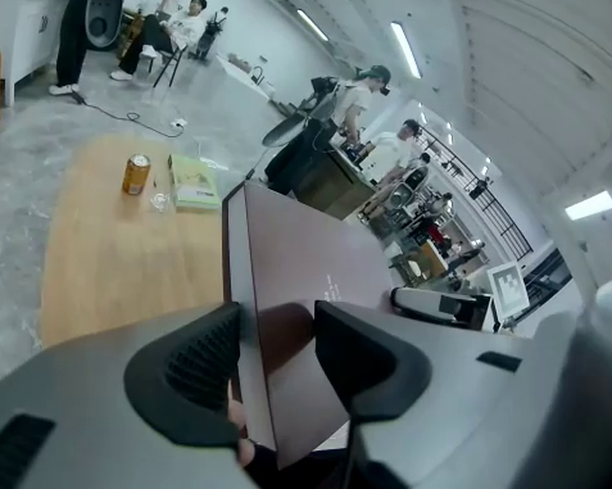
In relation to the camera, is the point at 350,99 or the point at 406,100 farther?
the point at 406,100

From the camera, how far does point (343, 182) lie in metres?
1.72

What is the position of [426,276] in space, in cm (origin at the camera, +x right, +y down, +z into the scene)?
(183.7, 53.1, 283.2)

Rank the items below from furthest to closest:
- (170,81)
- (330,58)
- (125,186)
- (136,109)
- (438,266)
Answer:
(330,58)
(438,266)
(170,81)
(136,109)
(125,186)

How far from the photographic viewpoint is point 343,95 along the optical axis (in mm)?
1311

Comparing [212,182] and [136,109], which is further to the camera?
[136,109]

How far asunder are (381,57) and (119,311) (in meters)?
5.66

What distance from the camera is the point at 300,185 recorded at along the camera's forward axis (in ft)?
6.61

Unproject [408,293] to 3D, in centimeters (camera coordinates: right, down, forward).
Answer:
(11.9, 5.9, 21.9)

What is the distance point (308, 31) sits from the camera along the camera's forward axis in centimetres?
355.2

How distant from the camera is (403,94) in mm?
3685

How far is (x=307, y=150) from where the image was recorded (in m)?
1.63

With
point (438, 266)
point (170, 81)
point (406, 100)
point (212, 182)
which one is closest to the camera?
point (212, 182)

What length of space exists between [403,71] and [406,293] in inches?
202.34

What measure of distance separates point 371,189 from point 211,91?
2.67 m

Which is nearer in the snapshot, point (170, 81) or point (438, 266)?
point (170, 81)

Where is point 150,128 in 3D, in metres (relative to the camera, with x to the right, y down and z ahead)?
(-1.330, -0.962, 1.159)

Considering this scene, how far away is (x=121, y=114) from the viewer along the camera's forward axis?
3.157ft

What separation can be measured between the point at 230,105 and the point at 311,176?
1788 millimetres

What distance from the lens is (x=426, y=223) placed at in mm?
5272

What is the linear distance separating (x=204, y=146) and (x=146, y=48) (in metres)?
1.27

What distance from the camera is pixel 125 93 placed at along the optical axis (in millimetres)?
1075

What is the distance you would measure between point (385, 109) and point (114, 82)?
5271mm
